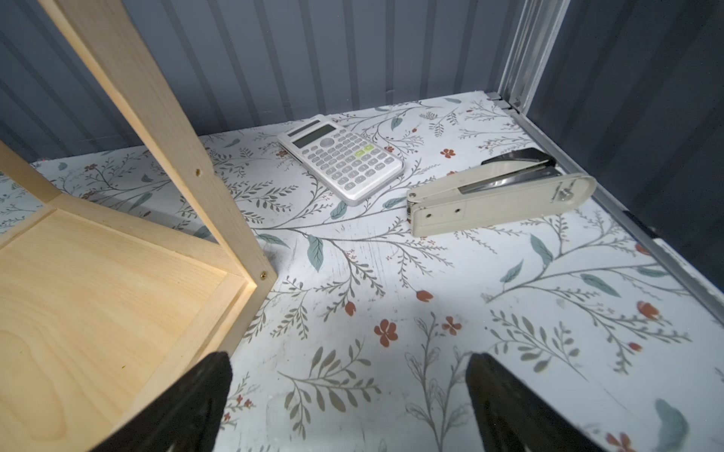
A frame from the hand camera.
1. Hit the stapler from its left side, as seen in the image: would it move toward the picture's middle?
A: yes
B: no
B
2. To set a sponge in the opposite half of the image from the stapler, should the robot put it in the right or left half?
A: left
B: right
A
